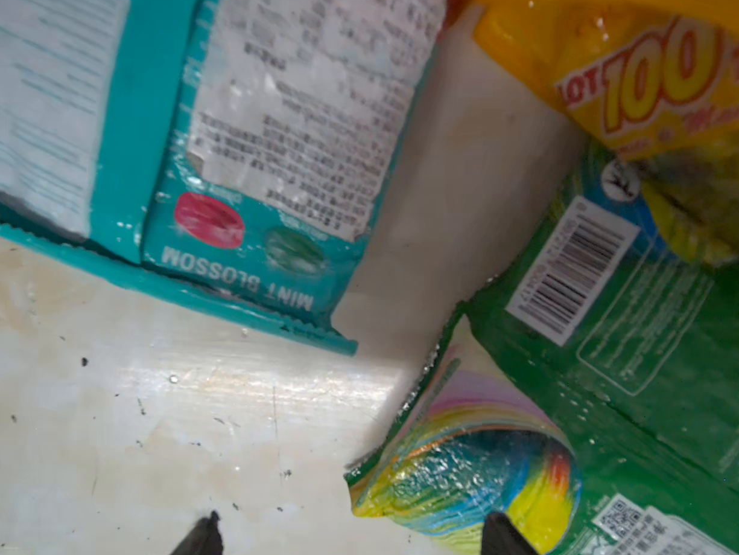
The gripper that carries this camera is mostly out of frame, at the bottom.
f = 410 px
- gripper-frame in-plane fingertip move to the green packet at [665, 400]: right 9 cm; up 1 cm
- forward fingertip travel left to the green packet at [665, 400]: 3 cm
